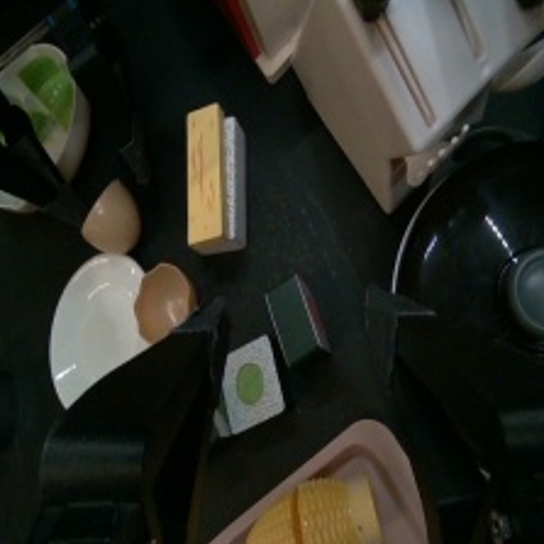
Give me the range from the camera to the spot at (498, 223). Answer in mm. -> Approx. 225 mm.
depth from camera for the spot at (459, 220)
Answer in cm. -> Approx. 23.1 cm.
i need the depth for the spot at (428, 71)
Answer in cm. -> Approx. 16.8 cm.
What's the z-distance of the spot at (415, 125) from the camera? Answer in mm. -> Approx. 173 mm.
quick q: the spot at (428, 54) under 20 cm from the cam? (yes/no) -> Yes.
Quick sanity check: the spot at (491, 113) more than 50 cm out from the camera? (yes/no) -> No.
